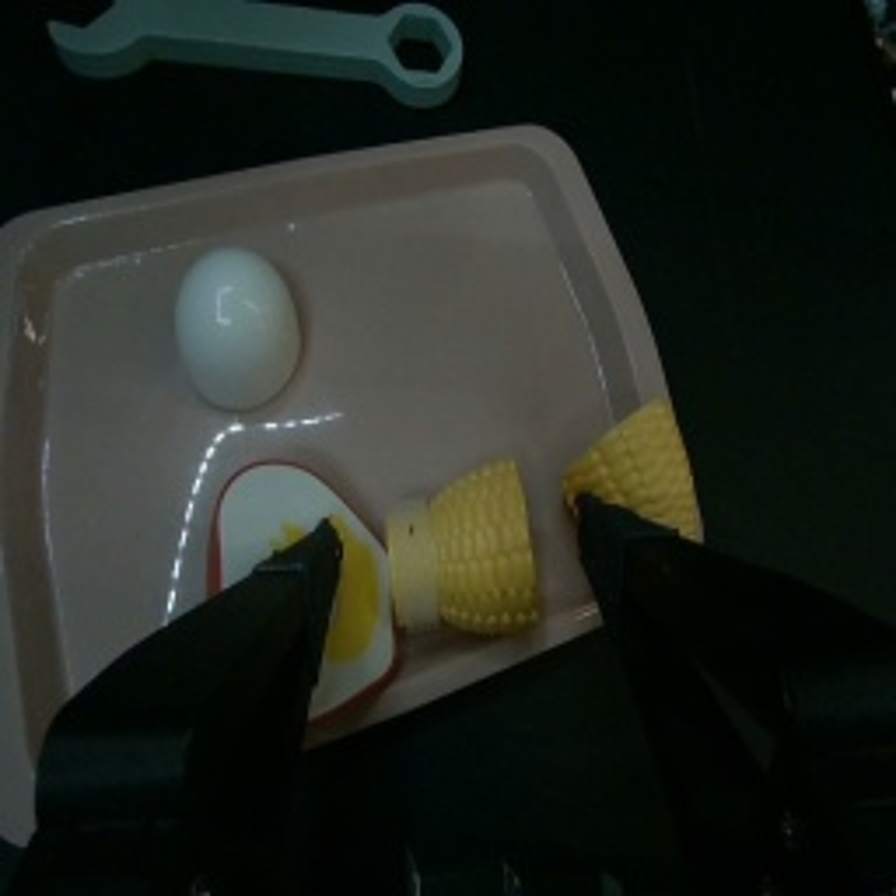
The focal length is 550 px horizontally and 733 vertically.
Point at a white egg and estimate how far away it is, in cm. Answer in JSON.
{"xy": [236, 320], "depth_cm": 16.6}
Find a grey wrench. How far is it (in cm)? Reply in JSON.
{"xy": [127, 36], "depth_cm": 20.7}
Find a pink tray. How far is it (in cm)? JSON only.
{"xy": [467, 299], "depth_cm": 20.7}
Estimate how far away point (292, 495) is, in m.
0.16
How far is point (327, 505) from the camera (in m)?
0.16
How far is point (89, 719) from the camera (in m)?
0.07
